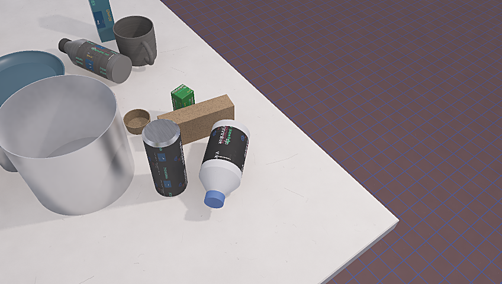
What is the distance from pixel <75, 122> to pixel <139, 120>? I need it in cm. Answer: 11
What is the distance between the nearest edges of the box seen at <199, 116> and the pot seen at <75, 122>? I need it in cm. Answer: 6
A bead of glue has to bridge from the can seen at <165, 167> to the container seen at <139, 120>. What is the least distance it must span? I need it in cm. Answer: 10
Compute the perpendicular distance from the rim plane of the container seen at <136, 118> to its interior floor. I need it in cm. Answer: 2
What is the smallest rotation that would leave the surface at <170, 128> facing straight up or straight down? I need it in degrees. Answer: 0
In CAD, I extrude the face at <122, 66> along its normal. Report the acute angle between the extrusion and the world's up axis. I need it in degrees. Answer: 90
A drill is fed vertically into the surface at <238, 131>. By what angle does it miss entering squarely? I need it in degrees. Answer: 30
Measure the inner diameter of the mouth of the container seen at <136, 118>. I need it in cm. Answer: 4
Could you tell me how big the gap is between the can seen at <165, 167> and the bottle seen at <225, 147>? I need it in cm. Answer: 2
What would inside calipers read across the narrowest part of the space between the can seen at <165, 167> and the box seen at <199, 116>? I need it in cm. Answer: 5
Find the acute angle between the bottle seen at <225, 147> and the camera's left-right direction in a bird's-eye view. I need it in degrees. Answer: 81
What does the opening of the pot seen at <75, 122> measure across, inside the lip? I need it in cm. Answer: 16
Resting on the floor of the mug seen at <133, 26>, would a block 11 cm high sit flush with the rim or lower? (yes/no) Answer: No
